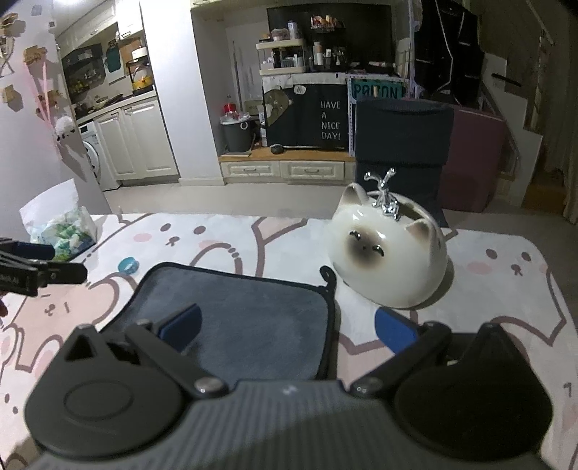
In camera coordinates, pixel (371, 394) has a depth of 5.3 cm.
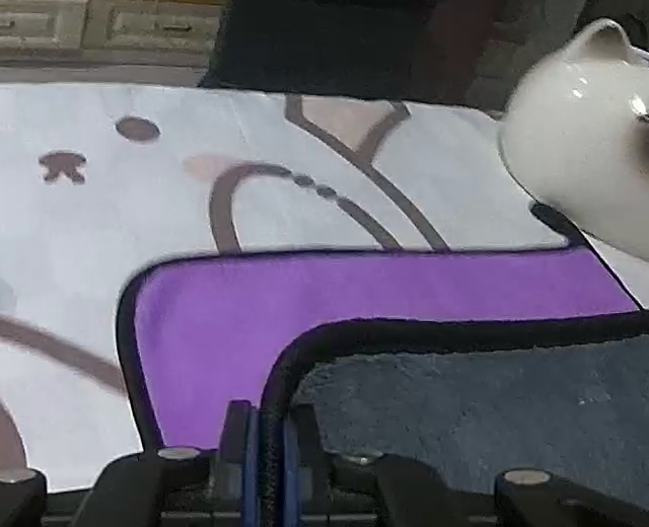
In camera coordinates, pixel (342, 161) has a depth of 43.9 cm.
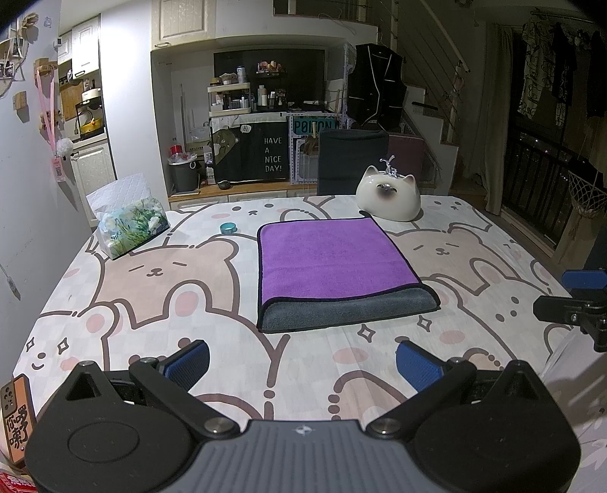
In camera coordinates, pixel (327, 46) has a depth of 179.0 cm.
